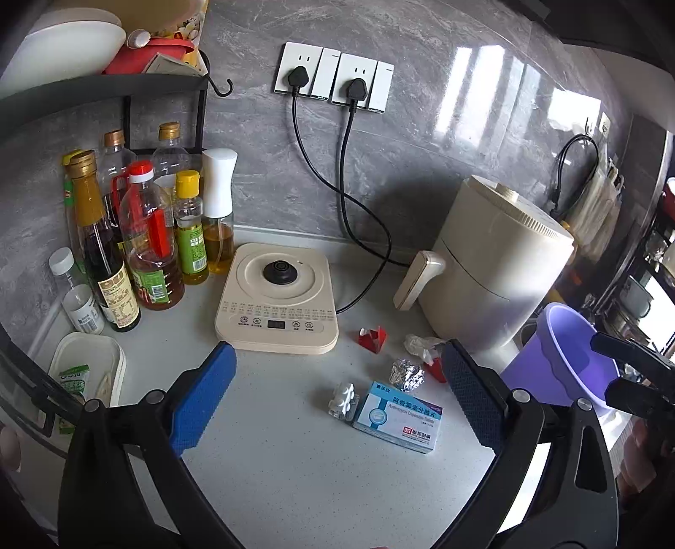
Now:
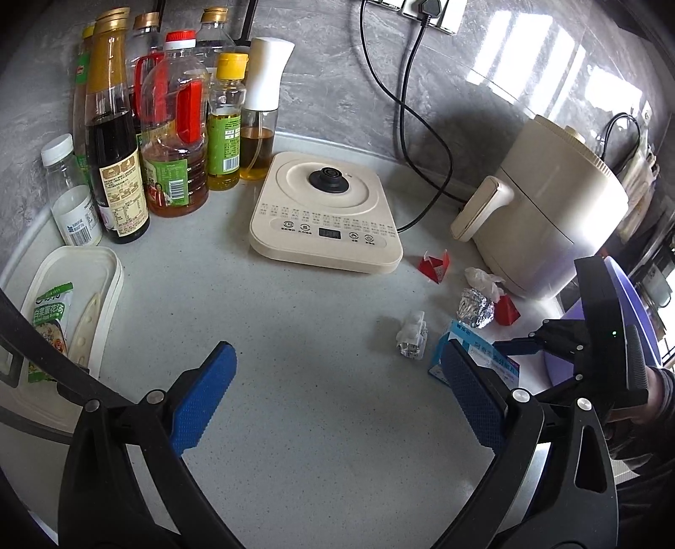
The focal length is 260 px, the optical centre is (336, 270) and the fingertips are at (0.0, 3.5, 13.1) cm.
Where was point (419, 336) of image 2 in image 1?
[346, 404]
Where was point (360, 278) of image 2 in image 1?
[302, 358]
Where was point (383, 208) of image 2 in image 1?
[326, 292]
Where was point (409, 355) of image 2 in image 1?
[340, 418]
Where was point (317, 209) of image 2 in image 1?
[268, 302]
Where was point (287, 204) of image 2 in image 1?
[244, 300]
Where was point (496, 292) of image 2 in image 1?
[428, 356]
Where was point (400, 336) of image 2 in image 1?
[331, 405]
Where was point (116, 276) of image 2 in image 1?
[120, 360]
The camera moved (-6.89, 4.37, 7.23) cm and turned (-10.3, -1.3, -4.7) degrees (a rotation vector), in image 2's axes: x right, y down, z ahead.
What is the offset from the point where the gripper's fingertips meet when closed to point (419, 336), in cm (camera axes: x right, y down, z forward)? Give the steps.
In image 1: (346, 404)
Lens distortion: too large to triangulate
Estimated depth ≈ 22.4 cm
Right of the camera ≈ 7.6 cm
Down from the camera ≈ 6.0 cm
From the fingertips = (right, down, depth) - fingertips = (7.6, 6.0, 22.4) - (0.0, 3.5, 13.1) = (7.6, 2.5, 9.3) cm
Is that point where the fingertips would close? no
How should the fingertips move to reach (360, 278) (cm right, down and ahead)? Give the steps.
In image 1: (302, 358)
Lens distortion: small
With the camera's turn undone = (302, 358) rotated by (10.3, 1.3, 4.7) degrees = (304, 306)
Disparity in x = 304 - 360 = -56 px
Pixels from centre = 304 - 336 = -32 px
Depth = (focal length × move right - pixels from centre × move ahead) / disparity = (260 × (-6.89) - (-32) × 7.23) / (-56) = (-1791.4 - (-231.36)) / (-56) = -1560.04 / (-56) = 27.9 cm
Right of the camera = (x - centre x) × depth / focal length = (360 - 336) × 27.9 / 260 = 2.6 cm
Down from the camera = (y - centre y) × depth / focal length = (278 - 270) × 27.9 / 260 = 0.9 cm
From the fingertips = (right, down, depth) - fingertips = (2.6, 0.9, 27.9) - (0.0, 3.5, 13.1) = (2.6, -2.6, 14.8) cm
Is that point where the fingertips would close? no
